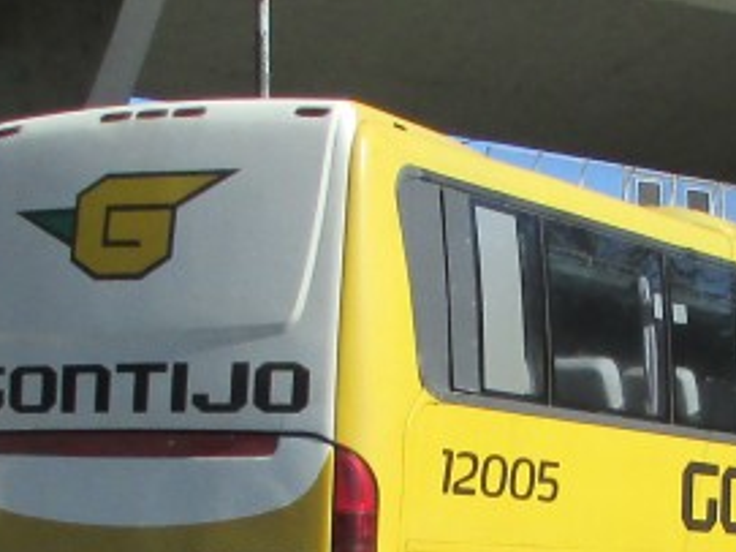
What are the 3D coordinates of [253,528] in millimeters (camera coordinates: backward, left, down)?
(-8797, 488, 1081)

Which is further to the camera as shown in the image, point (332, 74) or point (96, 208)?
point (332, 74)

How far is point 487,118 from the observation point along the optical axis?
1108 inches

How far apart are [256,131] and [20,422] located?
1.72 meters

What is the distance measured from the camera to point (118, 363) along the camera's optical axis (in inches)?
365

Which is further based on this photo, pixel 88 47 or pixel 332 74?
pixel 332 74

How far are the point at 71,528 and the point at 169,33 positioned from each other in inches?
627

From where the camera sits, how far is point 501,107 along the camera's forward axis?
27.8 meters

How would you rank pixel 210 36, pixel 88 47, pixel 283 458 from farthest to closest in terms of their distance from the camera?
1. pixel 210 36
2. pixel 88 47
3. pixel 283 458

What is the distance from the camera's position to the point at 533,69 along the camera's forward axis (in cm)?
2656

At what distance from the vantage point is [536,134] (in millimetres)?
29067

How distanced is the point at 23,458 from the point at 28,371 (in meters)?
0.40

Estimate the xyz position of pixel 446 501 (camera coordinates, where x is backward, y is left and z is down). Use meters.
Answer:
(-9.13, -0.35, 1.01)

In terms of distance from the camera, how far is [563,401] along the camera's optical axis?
10007 mm

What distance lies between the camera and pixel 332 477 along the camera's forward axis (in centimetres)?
870

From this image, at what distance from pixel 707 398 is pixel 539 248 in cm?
176

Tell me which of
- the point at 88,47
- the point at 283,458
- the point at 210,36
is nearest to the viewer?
the point at 283,458

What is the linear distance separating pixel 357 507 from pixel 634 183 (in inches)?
2529

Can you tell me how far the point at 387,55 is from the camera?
25559mm

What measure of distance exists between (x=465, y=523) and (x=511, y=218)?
1543mm

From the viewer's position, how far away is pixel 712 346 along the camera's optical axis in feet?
37.0

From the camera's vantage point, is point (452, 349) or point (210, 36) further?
point (210, 36)

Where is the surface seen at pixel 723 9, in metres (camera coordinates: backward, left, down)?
(-22.17, -3.85, -2.89)
